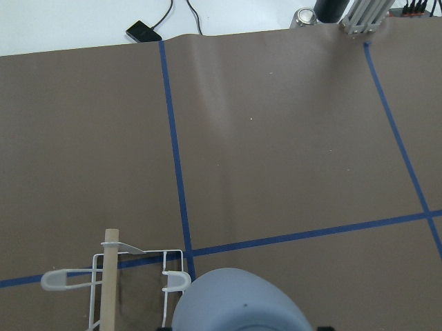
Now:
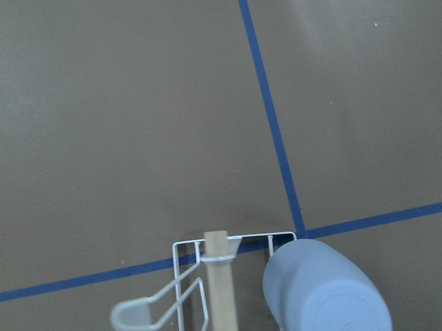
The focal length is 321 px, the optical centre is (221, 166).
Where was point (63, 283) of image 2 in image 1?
[2, 282]
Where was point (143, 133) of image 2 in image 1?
[84, 173]
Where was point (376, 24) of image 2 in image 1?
[251, 118]
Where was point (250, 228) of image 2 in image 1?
[152, 246]
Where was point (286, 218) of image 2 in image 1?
[180, 241]
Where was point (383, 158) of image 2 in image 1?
[247, 204]
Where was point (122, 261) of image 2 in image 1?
[53, 267]
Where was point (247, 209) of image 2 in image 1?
[152, 233]
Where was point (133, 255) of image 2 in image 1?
[63, 262]
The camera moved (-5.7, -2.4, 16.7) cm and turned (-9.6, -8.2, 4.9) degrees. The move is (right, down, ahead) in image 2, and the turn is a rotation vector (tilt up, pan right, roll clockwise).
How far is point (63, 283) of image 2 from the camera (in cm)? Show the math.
In image 1: (2, 282)
Lens distortion: small
With the camera's turn undone = (2, 282) rotated by (9.6, 8.2, -4.9) degrees = (79, 232)
Shift in y = 232 - 283 = -51 px
Pixels from centre = 232 - 166 = 66 px
Depth = (focal length * move down - pixels from centre * move ahead) / shift = (321 * (-2.4) - 66 * 16.7) / (-51) = (-770.4 - 1102.2) / (-51) = -1872.6 / (-51) = 36.7 cm
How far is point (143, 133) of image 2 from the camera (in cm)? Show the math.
In image 1: (84, 173)
Lens distortion: small
With the camera's turn undone = (84, 173) rotated by (9.6, 8.2, -4.9) degrees = (134, 129)
Shift in x = 134 - 143 = -9 px, too small to triangulate
Depth ~ 38.2 cm
